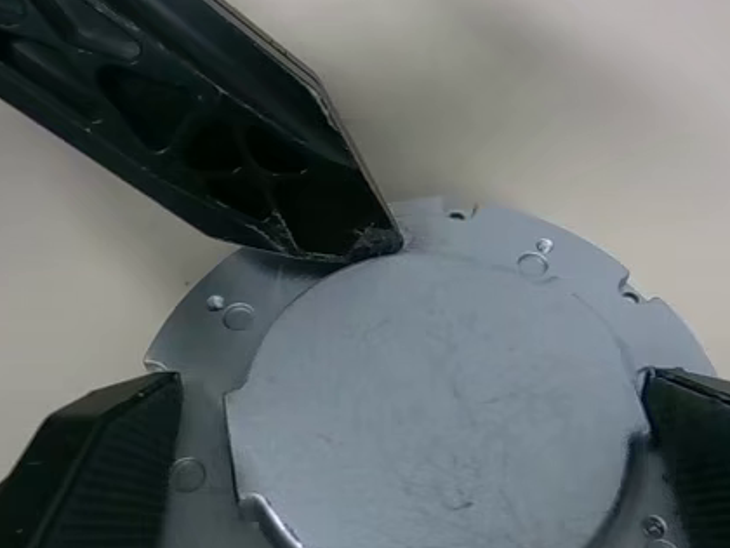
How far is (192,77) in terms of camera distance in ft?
0.284

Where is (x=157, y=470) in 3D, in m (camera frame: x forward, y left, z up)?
(0.084, 0.026, -0.025)

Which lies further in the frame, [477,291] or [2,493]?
[477,291]

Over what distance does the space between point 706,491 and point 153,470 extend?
6.8cm

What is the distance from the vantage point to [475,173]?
16.6cm

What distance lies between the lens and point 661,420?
92 millimetres

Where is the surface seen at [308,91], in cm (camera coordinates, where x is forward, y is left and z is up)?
(9.5, 0.8, 2.5)

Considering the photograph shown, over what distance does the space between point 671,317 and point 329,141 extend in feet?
0.201

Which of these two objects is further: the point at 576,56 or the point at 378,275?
the point at 576,56

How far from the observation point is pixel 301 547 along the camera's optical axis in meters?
0.079

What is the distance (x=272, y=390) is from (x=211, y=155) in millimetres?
34

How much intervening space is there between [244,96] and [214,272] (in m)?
0.032

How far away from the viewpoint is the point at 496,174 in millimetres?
166

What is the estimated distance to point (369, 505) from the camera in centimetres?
8.3

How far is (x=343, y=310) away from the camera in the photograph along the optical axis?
10.0 centimetres

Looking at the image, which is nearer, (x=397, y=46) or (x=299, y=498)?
(x=299, y=498)

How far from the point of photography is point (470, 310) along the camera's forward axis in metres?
0.102
